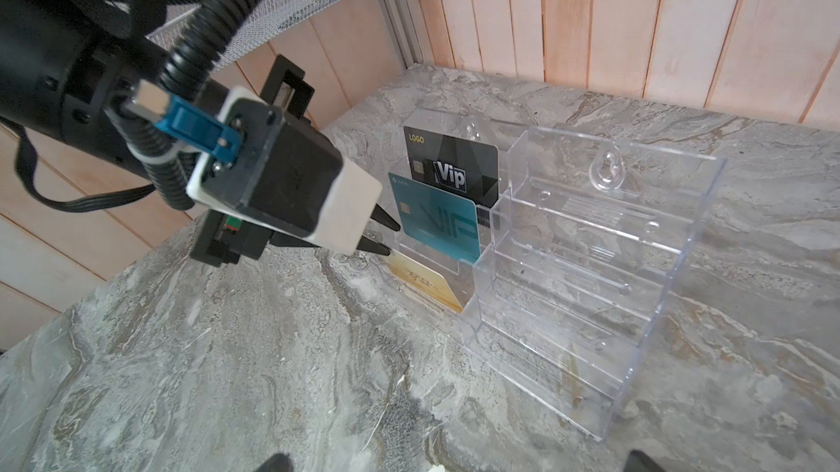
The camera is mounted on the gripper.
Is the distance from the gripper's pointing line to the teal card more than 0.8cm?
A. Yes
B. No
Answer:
A.
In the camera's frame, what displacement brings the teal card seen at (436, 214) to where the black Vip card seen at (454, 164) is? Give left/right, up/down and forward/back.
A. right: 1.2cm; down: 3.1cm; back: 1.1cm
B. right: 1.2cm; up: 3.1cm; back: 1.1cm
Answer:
B.
